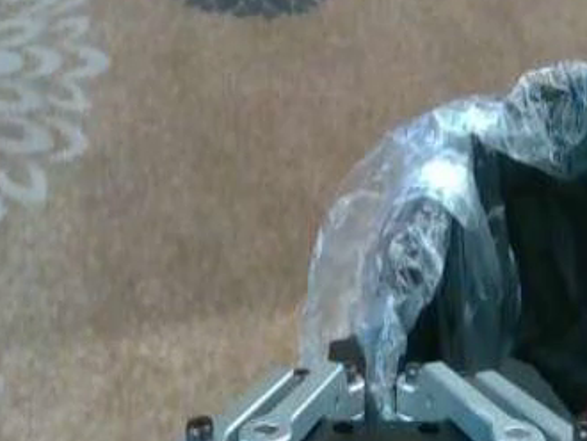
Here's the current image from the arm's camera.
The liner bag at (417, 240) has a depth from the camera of 0.187 meters.
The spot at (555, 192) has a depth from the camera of 0.221 meters.
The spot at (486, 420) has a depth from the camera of 0.131 meters.
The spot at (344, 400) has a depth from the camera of 0.161 meters.
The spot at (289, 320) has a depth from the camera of 0.532 meters.
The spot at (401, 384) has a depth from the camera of 0.164 meters.
